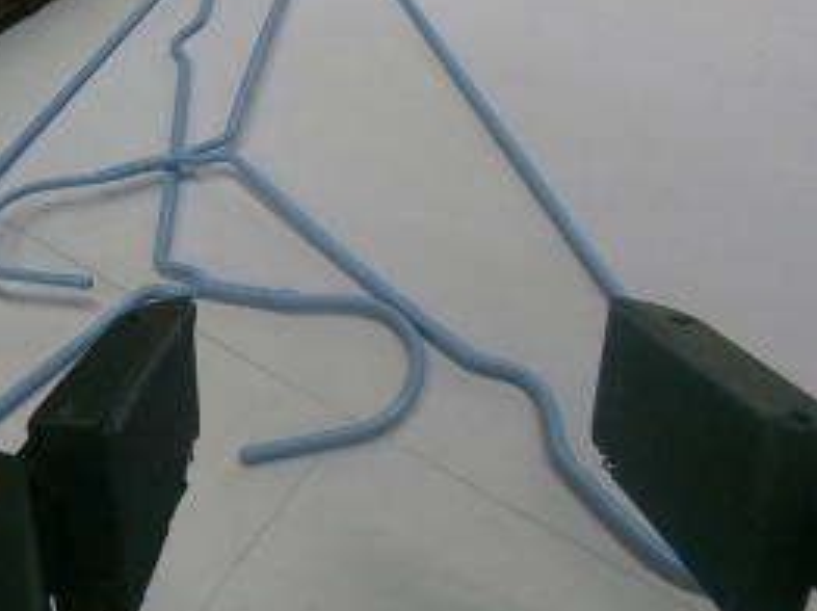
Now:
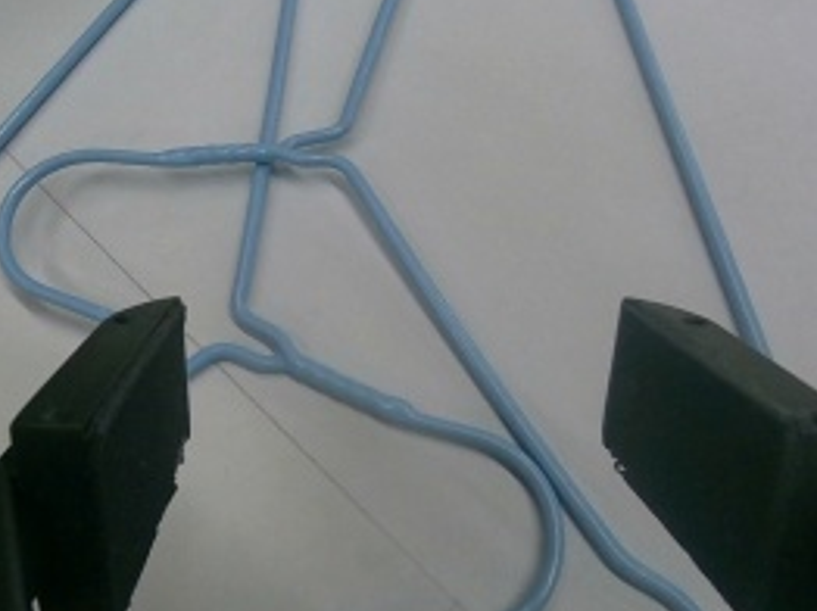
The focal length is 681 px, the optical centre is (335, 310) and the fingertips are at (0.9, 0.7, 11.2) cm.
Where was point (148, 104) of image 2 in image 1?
[82, 154]
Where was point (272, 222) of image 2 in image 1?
[183, 208]
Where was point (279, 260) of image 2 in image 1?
[189, 228]
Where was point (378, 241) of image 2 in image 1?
[264, 201]
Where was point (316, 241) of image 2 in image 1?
[217, 212]
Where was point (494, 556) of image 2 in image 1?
[373, 377]
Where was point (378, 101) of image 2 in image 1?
[256, 118]
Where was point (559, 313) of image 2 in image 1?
[403, 216]
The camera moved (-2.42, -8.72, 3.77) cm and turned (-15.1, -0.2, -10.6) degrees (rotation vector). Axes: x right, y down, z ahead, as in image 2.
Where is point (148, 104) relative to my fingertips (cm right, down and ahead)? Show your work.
Match in image 1: (82, 154)
Lens distortion: small
Corrected for the turn = (82, 154) rotated by (15.1, 0.2, 10.6) degrees = (111, -102)
Disparity in y = -102 - 104 = -206 px
Pixels from centre = -102 - 310 = -412 px
Depth = (focal length · move down - pixels from centre · move ahead) / disparity = (681 · (-8.72) - (-412) · 3.77) / (-206) = (-5938.32 - (-1553.24)) / (-206) = -4385.08 / (-206) = 21.3 cm
Right of the camera = (x - centre x) · depth / focal length = (148 - 335) · 21.3 / 681 = -5.8 cm
Down from the camera = (y - centre y) · depth / focal length = (104 - 310) · 21.3 / 681 = -6.4 cm
Offset = (right, down, depth) - fingertips = (-5.8, -6.4, 21.3) - (0.9, 0.7, 11.2) = (-6.7, -7.1, 10.1) cm
Between the fingers? no
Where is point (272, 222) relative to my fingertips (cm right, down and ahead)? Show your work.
Match in image 1: (183, 208)
Lens distortion: small
Corrected for the turn = (183, 208) rotated by (15.1, 0.2, 10.6) degrees = (213, -16)
Disparity in y = -16 - 222 = -238 px
Pixels from centre = -16 - 310 = -326 px
Depth = (focal length · move down - pixels from centre · move ahead) / disparity = (681 · (-8.72) - (-326) · 3.77) / (-238) = (-5938.32 - (-1229.02)) / (-238) = -4709.3 / (-238) = 19.8 cm
Right of the camera = (x - centre x) · depth / focal length = (272 - 335) · 19.8 / 681 = -1.8 cm
Down from the camera = (y - centre y) · depth / focal length = (222 - 310) · 19.8 / 681 = -2.6 cm
Offset = (right, down, depth) - fingertips = (-1.8, -2.6, 19.8) - (0.9, 0.7, 11.2) = (-2.7, -3.3, 8.6) cm
Between the fingers? no
